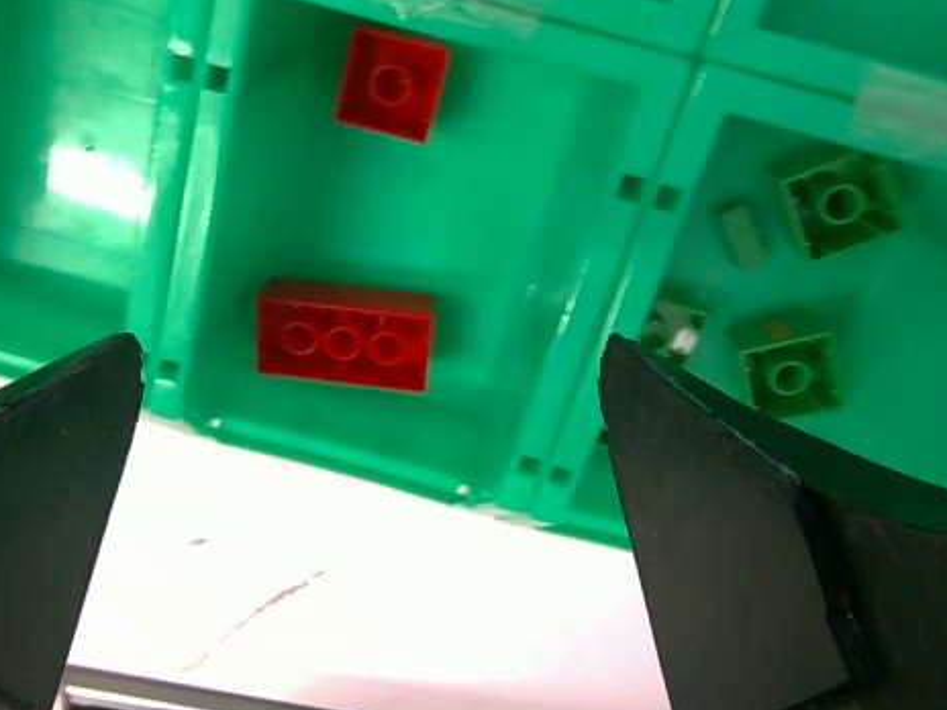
Which way — right or left — should the gripper move to line up with the red plastic lego brick @ <345, 335>?
left
Work out the camera-relative left/right, up/down and forward/back move that takes the small red square plastic brick @ <394, 74> to the spot where the red plastic lego brick @ <345, 335> is.
left by 0.7 inches, down by 3.5 inches and forward by 1.3 inches
